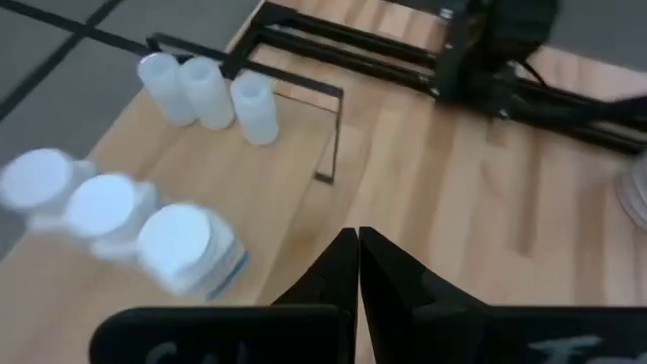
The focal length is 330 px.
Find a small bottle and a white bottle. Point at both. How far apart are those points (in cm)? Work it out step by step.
Small bottle: pixel (253, 95), depth ≈ 26.7 cm
White bottle: pixel (200, 76), depth ≈ 26.9 cm
Gap across the image ≈ 4.7 cm
Depth gap = 26.9 − 26.7 = 0.2 cm
Distance = √(gap across the image² + depth gap²) = √(4.7² + 0.2²) = 4.7 cm
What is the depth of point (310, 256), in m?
0.411
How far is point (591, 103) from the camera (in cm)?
46.5
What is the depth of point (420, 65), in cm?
54.1
